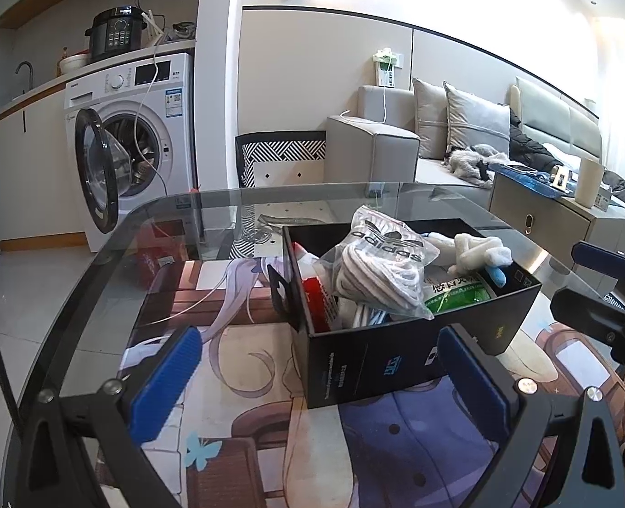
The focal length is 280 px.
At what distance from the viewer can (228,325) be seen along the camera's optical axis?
0.745ft

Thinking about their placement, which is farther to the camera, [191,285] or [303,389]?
[191,285]

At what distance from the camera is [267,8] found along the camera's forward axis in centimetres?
111.7

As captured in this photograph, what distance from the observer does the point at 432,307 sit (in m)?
0.19

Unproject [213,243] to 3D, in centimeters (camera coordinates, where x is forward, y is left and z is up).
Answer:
(35.0, 12.8, 1.3)

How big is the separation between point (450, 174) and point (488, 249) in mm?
1107

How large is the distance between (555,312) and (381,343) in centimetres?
9.6

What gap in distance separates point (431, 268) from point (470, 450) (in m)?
0.15

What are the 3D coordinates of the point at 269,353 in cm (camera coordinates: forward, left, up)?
(20.5, 3.3, -7.6)

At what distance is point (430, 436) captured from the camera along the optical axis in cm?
14.1

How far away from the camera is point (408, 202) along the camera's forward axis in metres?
0.54

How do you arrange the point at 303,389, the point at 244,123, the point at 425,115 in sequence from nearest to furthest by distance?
the point at 303,389 → the point at 425,115 → the point at 244,123

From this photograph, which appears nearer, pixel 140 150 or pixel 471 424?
pixel 471 424

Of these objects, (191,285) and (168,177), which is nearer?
(191,285)

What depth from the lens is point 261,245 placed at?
350 millimetres

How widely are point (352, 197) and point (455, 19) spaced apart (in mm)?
1869

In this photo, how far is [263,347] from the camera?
0.21 meters

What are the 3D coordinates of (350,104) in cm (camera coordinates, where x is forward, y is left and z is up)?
(148.7, -21.8, 87.6)

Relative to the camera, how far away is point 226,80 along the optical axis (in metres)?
0.91

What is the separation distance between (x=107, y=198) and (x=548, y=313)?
1.07m

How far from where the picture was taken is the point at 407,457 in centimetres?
13.1

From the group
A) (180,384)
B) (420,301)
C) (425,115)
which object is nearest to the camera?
(180,384)

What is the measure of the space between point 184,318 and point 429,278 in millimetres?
213
